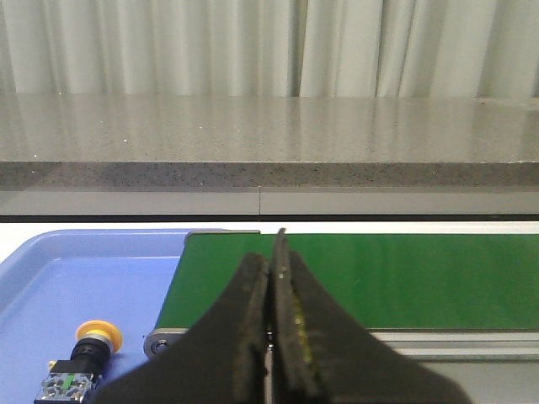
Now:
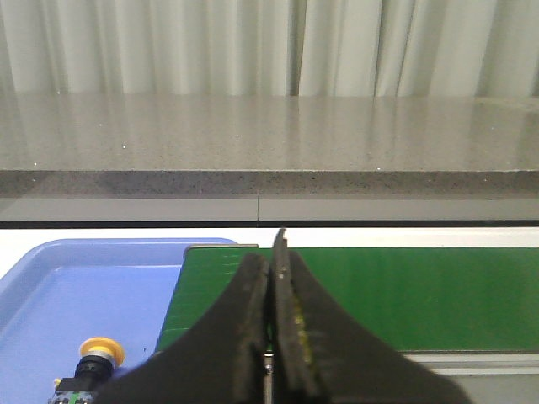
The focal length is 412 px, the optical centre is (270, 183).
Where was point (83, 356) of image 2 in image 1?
[80, 339]
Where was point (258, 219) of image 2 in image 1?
[259, 213]
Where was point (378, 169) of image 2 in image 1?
[381, 161]
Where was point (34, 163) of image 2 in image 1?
[34, 155]
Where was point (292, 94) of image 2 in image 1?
[293, 95]
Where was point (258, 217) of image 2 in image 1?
[259, 211]
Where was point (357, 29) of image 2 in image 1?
[358, 30]
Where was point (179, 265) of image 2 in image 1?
[180, 256]
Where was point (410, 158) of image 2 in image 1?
[413, 151]
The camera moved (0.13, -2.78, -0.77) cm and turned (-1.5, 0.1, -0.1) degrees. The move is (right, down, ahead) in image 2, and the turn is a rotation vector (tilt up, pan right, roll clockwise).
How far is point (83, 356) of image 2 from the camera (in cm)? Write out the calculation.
In image 1: (80, 339)
Lens distortion: small
Corrected for the turn = (80, 339) rotated by (1.5, -0.1, 0.1) degrees = (81, 327)
Disparity in y = 327 - 356 = -29 px
Pixels from centre = 327 - 183 = 144 px
Depth = (focal length · move down - pixels from centre · move ahead) / disparity = (412 · (-2.78) - 144 · (-0.77)) / (-29) = (-1145.36 - (-110.88)) / (-29) = -1034.48 / (-29) = 35.7 cm
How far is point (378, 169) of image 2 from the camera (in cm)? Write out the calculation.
In image 1: (381, 161)
Lens distortion: small
Corrected for the turn = (381, 161) rotated by (1.5, -0.1, 0.1) degrees = (380, 150)
Disparity in y = 150 - 169 = -19 px
Pixels from centre = 150 - 183 = -33 px
Depth = (focal length · move down - pixels from centre · move ahead) / disparity = (412 · (-2.78) - (-33) · (-0.77)) / (-19) = (-1145.36 - 25.41) / (-19) = -1170.77 / (-19) = 61.6 cm
